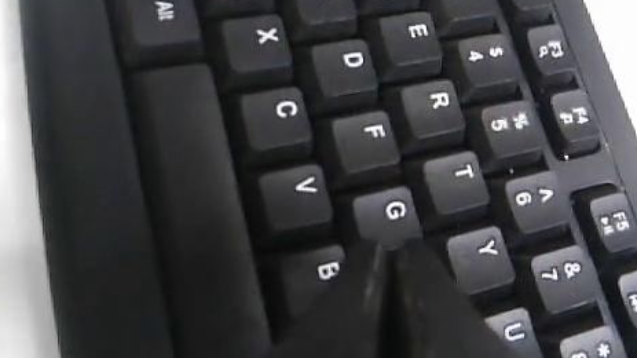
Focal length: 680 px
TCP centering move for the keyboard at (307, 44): 1.9 cm left, then 3.6 cm up
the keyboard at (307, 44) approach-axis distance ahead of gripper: 6.2 cm
